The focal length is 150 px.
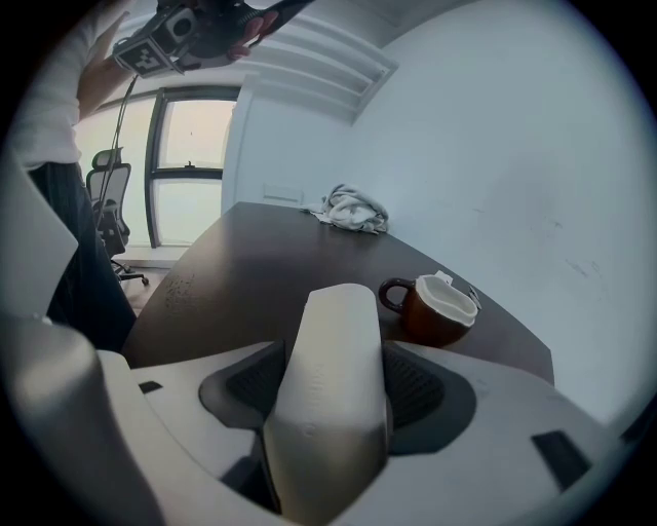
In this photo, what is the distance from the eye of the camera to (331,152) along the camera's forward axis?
141.7 cm

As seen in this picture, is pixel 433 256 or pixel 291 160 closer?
pixel 433 256

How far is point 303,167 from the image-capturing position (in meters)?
1.402

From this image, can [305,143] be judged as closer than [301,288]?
No

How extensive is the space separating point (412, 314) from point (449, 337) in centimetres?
5.9

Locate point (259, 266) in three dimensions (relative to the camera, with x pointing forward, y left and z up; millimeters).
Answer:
(265, 127, -2)

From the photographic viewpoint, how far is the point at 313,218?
0.786 m

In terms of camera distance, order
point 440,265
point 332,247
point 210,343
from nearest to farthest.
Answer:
point 210,343, point 332,247, point 440,265

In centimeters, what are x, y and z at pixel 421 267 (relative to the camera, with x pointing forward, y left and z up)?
(48.8, -31.2, -0.7)

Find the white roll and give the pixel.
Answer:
(334, 318)

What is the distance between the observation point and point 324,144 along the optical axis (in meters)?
1.356

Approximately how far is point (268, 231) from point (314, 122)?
60.05 inches

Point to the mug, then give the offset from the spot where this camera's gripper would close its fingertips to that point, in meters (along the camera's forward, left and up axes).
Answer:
(429, 306), offset (0.059, -0.126, 0.004)

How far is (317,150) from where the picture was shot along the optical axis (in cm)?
136.4

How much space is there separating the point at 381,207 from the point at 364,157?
71.0 centimetres

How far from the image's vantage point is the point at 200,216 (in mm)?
1432

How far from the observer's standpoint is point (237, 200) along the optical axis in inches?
51.38

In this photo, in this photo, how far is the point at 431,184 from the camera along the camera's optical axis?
62.9 cm

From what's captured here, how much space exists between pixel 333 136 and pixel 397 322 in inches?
71.47
